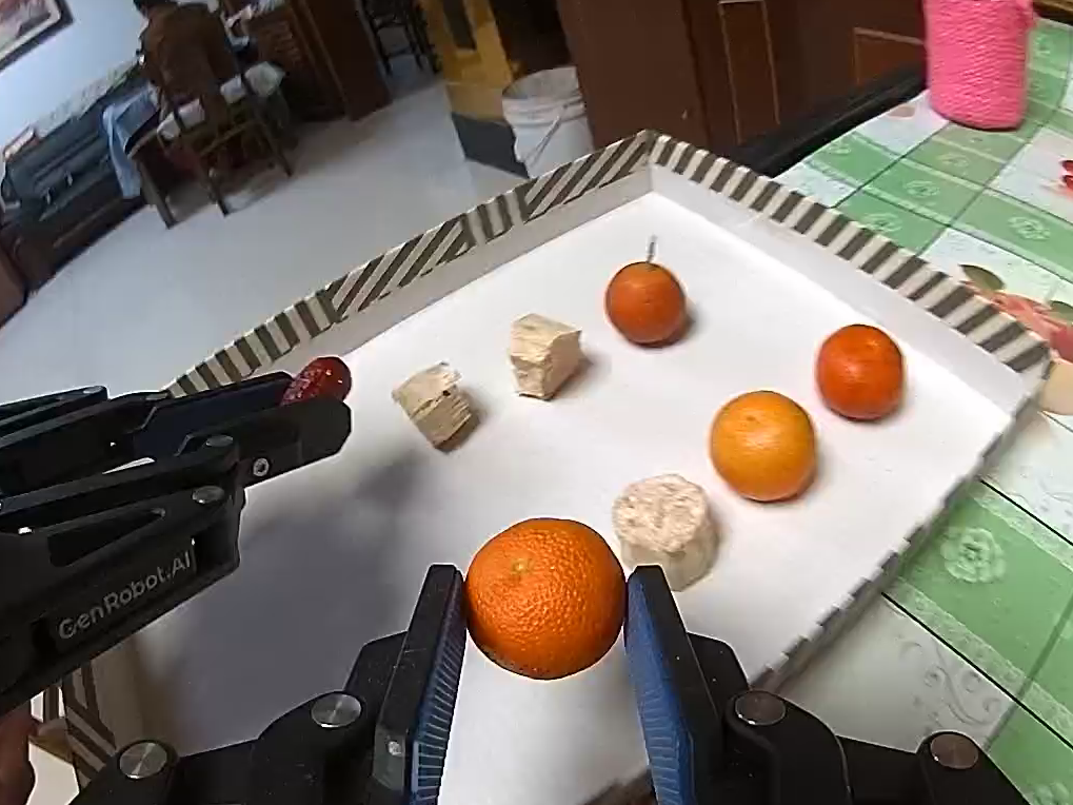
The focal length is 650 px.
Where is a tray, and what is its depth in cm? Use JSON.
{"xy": [343, 541], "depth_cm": 22.0}
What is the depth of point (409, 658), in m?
0.09
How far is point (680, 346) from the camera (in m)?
0.25
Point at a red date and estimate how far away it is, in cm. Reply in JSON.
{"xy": [325, 374], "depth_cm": 19.3}
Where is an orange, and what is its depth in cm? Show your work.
Location: (548, 588)
Endpoints: (545, 518), (545, 679)
Span in the image = 679 − 518 = 161 px
Actual span ≈ 2.9 cm
Distance = focal length × actual span ÷ span in the image = 650 × 2.9 ÷ 161 = 11.7 cm
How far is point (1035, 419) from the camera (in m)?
0.19
